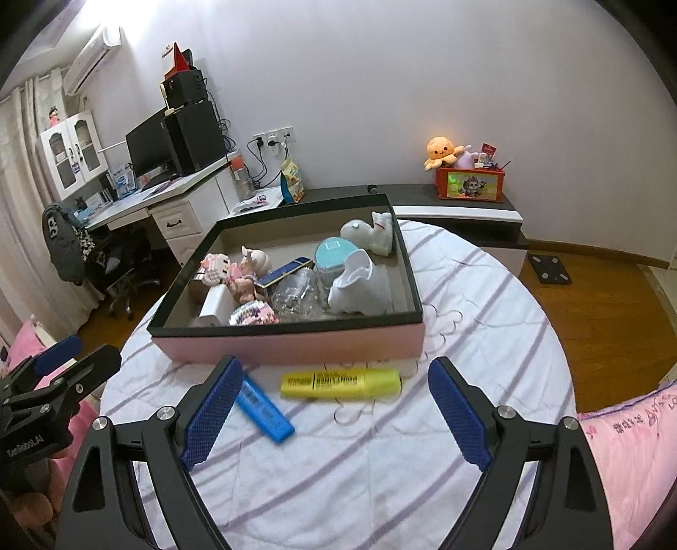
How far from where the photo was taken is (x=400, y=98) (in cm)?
97.5

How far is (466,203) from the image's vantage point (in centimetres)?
102.9

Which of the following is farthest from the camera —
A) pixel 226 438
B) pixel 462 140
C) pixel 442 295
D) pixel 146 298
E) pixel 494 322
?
pixel 146 298

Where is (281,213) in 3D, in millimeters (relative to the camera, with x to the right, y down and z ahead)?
(-79, -116, 380)

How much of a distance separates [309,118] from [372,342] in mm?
1315

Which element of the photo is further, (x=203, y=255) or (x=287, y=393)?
(x=203, y=255)

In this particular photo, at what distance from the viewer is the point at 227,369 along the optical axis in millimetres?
97

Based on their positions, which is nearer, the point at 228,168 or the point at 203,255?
the point at 203,255

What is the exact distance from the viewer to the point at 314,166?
1.31 metres

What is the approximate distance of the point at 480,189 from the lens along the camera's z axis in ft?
3.28

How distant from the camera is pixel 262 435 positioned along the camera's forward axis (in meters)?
0.19

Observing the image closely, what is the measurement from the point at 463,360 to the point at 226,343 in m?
0.21

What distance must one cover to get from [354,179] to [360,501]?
4.607 ft

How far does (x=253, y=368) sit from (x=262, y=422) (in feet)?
0.21

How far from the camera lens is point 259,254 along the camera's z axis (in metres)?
0.32

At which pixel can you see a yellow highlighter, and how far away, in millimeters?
(340, 383), 204 millimeters

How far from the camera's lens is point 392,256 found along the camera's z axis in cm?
32.6

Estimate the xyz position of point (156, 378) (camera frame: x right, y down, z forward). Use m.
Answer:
(-0.207, 0.103, 0.243)
